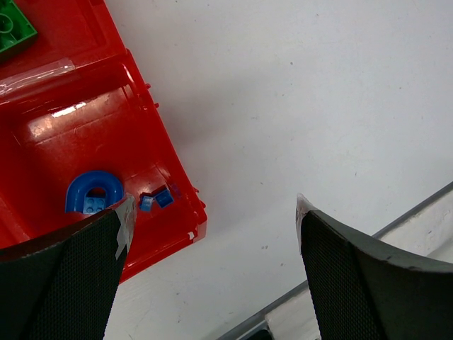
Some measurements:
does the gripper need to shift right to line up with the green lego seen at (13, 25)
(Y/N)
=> N
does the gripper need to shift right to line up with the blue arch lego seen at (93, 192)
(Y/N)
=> N
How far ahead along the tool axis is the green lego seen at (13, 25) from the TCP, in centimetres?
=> Approx. 12.5 cm.
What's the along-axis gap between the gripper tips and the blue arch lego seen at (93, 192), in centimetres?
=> 6.3 cm in the pointing direction.
